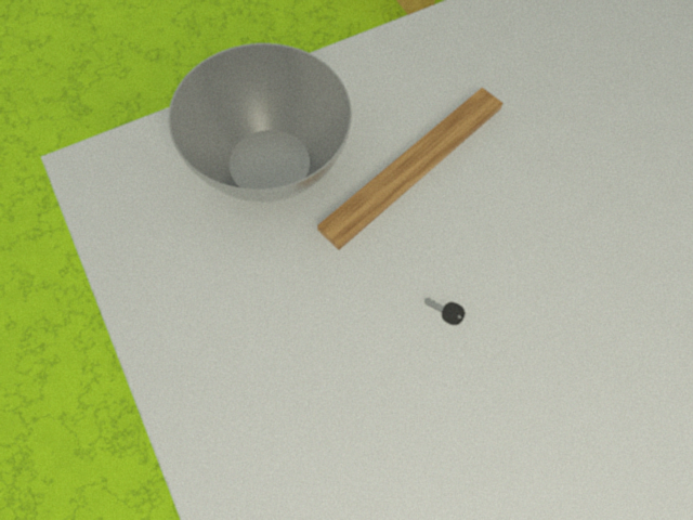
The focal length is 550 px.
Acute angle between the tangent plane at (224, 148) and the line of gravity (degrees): 38
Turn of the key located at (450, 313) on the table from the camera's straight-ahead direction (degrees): 66
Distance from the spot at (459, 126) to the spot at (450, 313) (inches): 8.7
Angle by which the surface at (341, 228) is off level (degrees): 0
